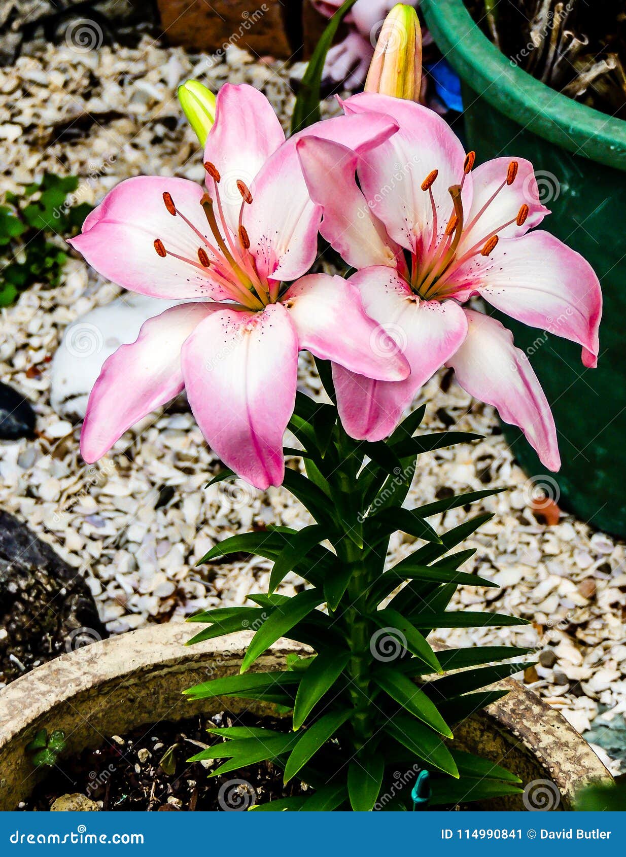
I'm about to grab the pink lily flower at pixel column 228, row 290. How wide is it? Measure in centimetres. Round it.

14

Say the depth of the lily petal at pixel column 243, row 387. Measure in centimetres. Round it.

56

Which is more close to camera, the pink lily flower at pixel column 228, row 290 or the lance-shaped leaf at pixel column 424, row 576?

pink lily flower

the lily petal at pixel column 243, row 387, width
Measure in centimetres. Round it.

4

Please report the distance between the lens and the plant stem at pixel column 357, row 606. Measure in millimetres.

729

